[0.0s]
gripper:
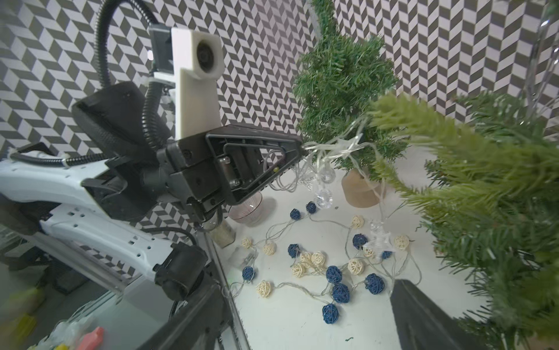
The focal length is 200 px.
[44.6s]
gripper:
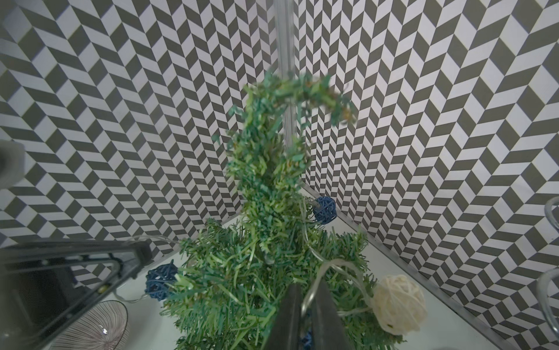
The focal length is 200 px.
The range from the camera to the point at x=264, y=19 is 17.5 inches.
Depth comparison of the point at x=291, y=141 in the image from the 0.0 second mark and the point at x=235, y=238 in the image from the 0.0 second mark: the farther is the point at x=235, y=238 in the image from the 0.0 second mark.
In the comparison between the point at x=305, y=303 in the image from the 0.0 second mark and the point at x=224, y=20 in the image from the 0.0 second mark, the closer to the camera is the point at x=305, y=303 in the image from the 0.0 second mark.
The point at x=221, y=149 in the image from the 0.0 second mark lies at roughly 6.7 inches from the camera.
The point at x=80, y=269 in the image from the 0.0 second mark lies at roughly 20.3 inches from the camera.
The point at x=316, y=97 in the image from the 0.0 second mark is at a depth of 14.1 inches.
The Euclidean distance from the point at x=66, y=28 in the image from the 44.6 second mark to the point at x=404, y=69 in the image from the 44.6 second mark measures 20.3 inches.
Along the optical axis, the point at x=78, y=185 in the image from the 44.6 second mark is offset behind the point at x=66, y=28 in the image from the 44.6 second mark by 3.5 inches.
